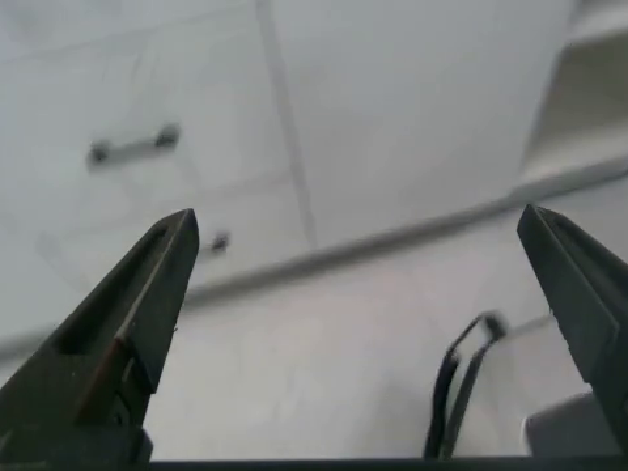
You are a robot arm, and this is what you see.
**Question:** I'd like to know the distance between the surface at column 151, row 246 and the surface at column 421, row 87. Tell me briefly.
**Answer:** I'd say 0.53 m.

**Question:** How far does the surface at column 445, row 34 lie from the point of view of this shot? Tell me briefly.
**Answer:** The camera is 0.52 m from the surface at column 445, row 34.

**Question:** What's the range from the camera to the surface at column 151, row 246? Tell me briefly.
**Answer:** Its depth is about 0.11 m.

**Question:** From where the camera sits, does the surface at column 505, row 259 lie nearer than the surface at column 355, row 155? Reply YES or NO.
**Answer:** NO

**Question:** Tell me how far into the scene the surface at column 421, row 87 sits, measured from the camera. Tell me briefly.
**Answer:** I'd say 0.57 m.

